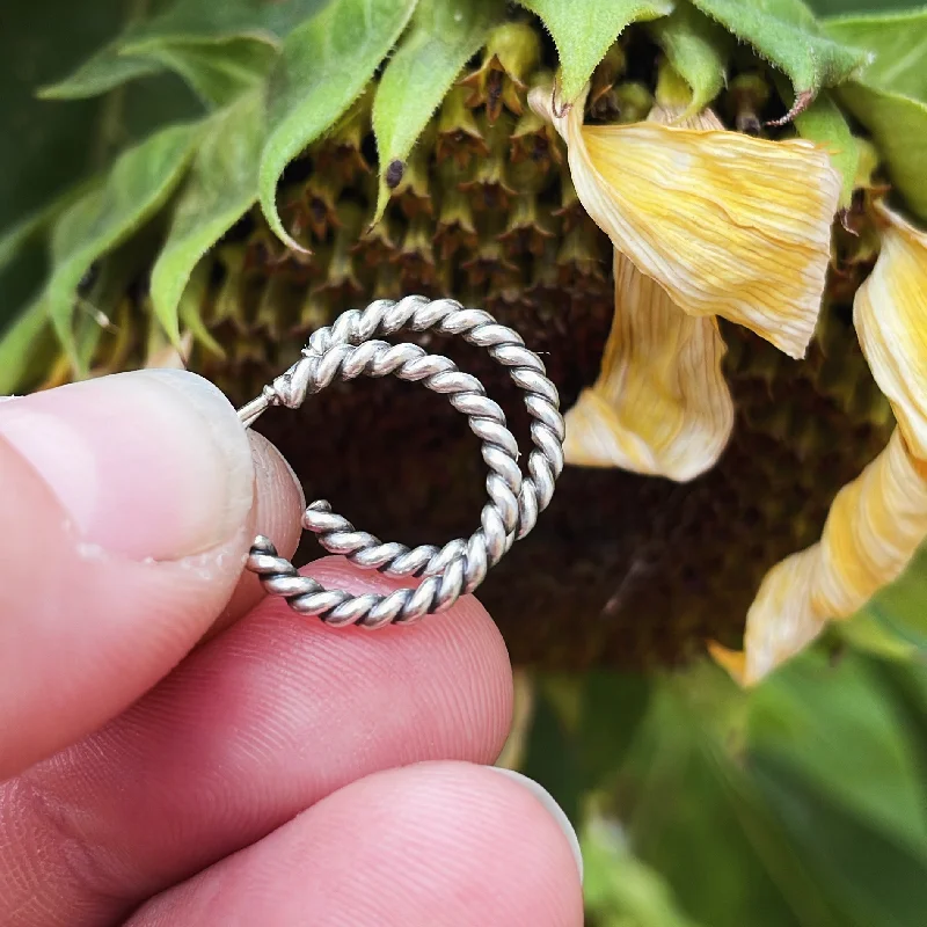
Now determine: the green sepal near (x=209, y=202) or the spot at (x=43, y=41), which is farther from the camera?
Out of the green sepal near (x=209, y=202) and the spot at (x=43, y=41), the one further from the camera is the spot at (x=43, y=41).
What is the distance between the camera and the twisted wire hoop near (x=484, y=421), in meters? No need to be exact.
The estimated depth of the twisted wire hoop near (x=484, y=421) from the camera is 0.12 meters.
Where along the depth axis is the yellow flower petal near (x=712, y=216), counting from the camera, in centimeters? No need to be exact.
The yellow flower petal near (x=712, y=216) sits 12 centimeters from the camera.
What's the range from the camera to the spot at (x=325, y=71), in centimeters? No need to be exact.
From the viewpoint of this photo, the spot at (x=325, y=71) is 12 centimeters away.
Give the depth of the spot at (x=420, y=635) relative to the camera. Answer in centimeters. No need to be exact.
From the lens, the spot at (x=420, y=635) is about 12 centimeters away.
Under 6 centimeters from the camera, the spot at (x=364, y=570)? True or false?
False
